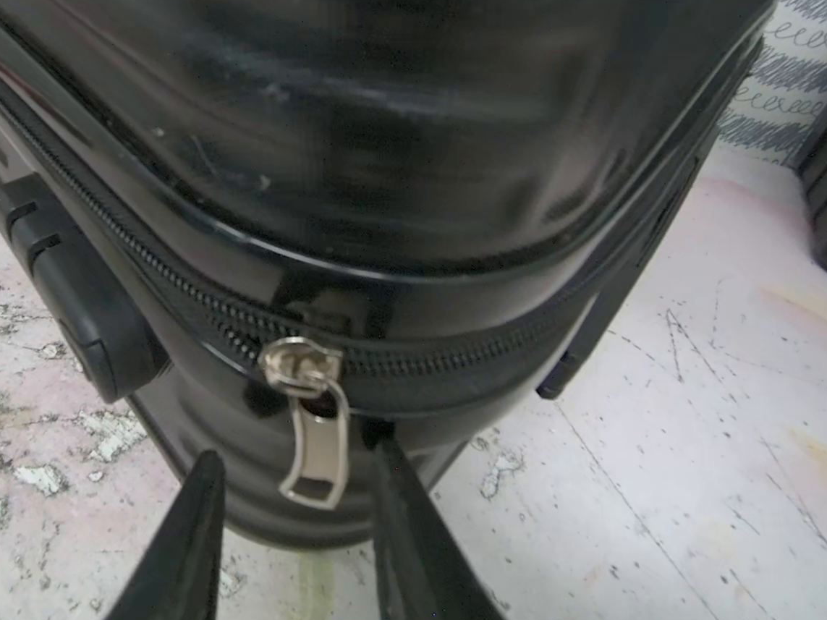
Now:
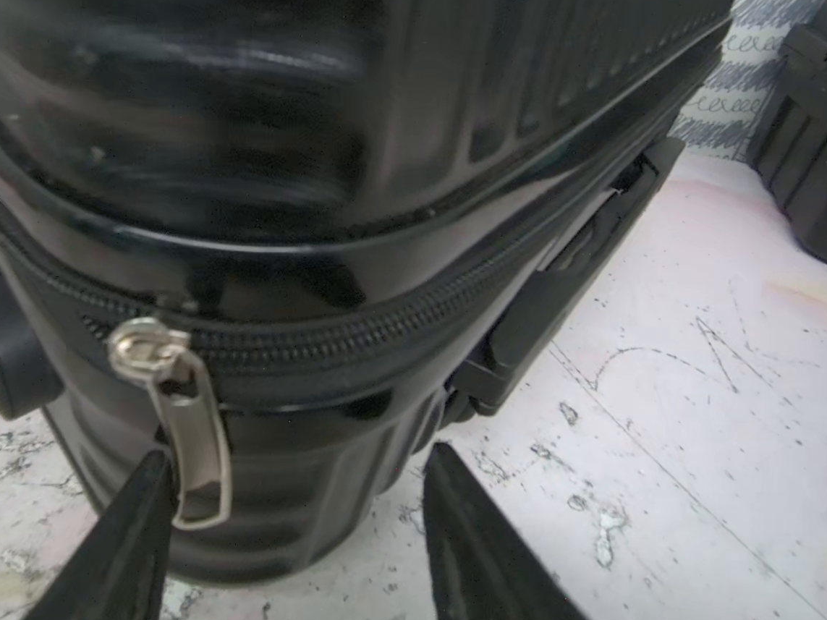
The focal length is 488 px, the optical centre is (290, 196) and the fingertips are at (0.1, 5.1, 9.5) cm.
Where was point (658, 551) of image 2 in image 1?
[542, 495]
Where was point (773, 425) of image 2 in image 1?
[707, 416]
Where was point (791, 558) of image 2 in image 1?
[672, 525]
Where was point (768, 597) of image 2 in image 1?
[635, 550]
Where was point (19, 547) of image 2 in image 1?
out of view
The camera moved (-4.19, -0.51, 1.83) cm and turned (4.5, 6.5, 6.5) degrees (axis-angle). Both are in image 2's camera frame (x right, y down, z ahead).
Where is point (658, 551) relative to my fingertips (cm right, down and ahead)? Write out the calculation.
Match in image 1: (542, 495)
Lens distortion: small
Corrected for the turn = (542, 495) rotated by (-4.5, -6.5, -6.5) degrees = (519, 504)
Disparity in x = 519 − 658 = -139 px
Pixels from centre = 519 − 290 = 229 px
Depth = (focal length × move right − pixels from centre × move ahead) / disparity = (488 × (-4.19) − 229 × 1.83) / (-139) = (-2044.72 − 419.07) / (-139) = -2463.79 / (-139) = 17.7 cm
Right of the camera ≈ 13.4 cm
Down from the camera ≈ 12.1 cm
From the fingertips = (right, down, depth) − fingertips = (13.4, 12.1, 17.7) − (0.1, 5.1, 9.5) = (13.3, 7.0, 8.2) cm
Between the fingers? no
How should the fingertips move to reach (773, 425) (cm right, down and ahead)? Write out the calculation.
Match in image 1: (707, 416)
Lens distortion: small
Corrected for the turn = (707, 416) rotated by (-4.5, -6.5, -6.5) degrees = (653, 398)
Disparity in x = 653 − 773 = -120 px
Pixels from centre = 653 − 290 = 363 px
Depth = (focal length × move right − pixels from centre × move ahead) / disparity = (488 × (-4.19) − 363 × 1.83) / (-120) = (-2044.72 − 664.29) / (-120) = -2709.01 / (-120) = 22.6 cm
Right of the camera ≈ 22.5 cm
Down from the camera ≈ 9.9 cm
From the fingertips = (right, down, depth) − fingertips = (22.5, 9.9, 22.6) − (0.1, 5.1, 9.5) = (22.4, 4.8, 13.1) cm
Between the fingers? no
